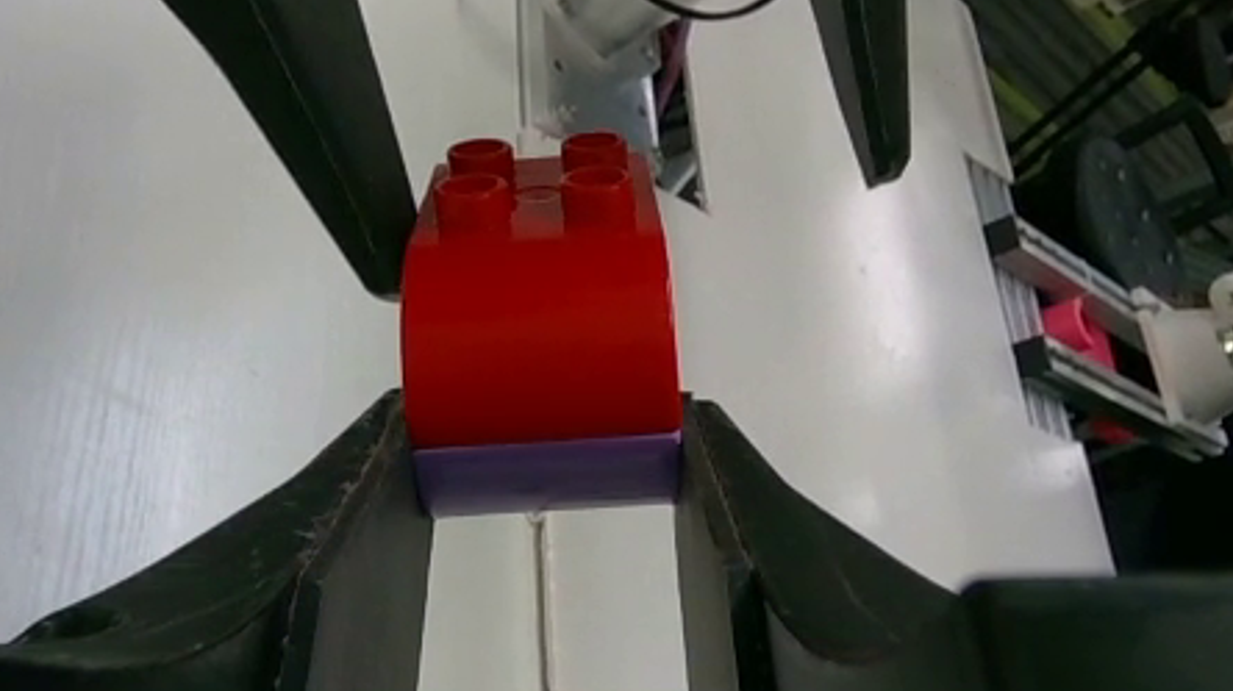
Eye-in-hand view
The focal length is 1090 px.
- Does the red lego measure wider than 72 mm across? Return a boolean.
- False
